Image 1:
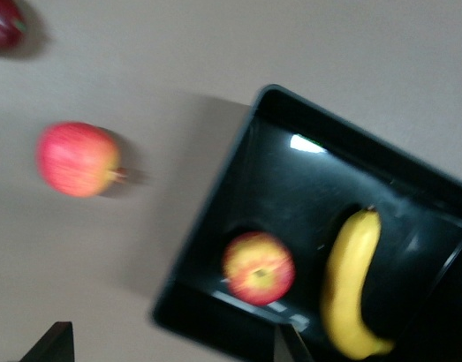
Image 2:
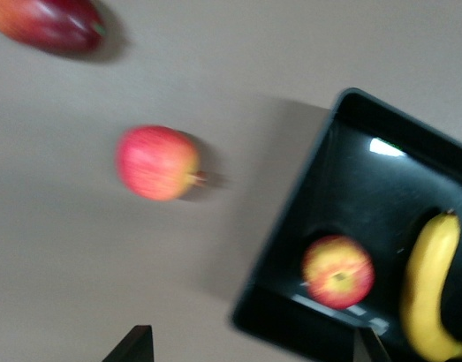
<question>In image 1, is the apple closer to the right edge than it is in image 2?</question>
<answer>no</answer>
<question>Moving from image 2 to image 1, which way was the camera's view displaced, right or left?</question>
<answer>right</answer>
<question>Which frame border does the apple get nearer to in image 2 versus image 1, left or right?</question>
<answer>right</answer>
